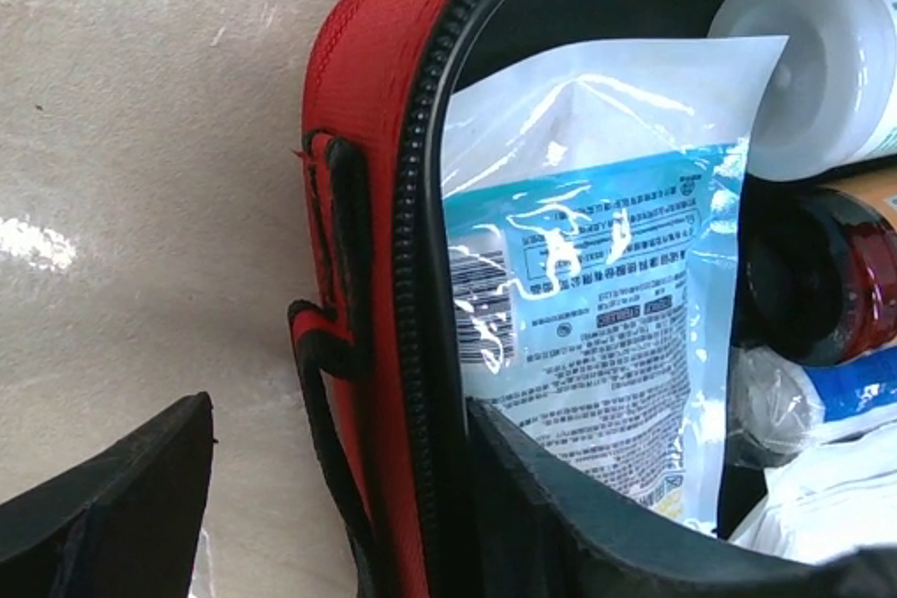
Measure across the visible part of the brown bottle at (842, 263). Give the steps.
True size: about 4.0 cm
Endpoints: (824, 185), (864, 353)
Size in the image = sqrt((864 - 824)^2 + (353 - 185)^2) = 173 px
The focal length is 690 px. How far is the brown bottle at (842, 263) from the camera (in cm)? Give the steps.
Distance from the camera = focal length * true size / size in the image = 690 * 4.0 / 173 = 16.0 cm
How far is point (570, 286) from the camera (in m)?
0.158
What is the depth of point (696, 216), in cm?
16.2
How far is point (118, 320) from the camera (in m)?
0.166
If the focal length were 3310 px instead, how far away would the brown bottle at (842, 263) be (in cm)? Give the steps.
Distance from the camera = focal length * true size / size in the image = 3310 * 4.0 / 173 = 76.5 cm
